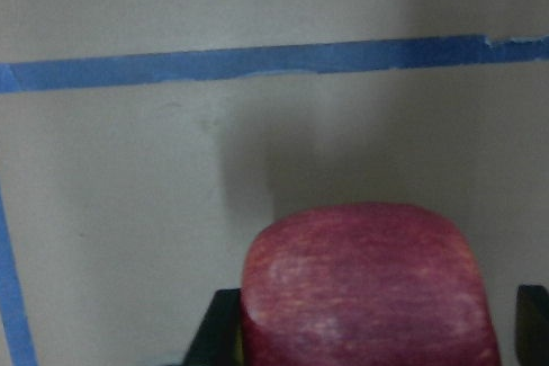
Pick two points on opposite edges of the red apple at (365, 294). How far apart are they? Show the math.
True span: about 6.2 cm
Opposite edges: (241, 294), (484, 294)
Span in the image = 484 - 241 = 243 px
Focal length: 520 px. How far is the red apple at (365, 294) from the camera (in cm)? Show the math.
Distance = focal length * true span / span in the image = 520 * 6.2 / 243 = 13.3 cm
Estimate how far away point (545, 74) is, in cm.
17.7
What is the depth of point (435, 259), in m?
0.132
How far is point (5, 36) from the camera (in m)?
0.174
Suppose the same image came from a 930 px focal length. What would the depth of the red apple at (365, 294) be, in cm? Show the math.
Distance = focal length * true span / span in the image = 930 * 6.2 / 243 = 23.7 cm
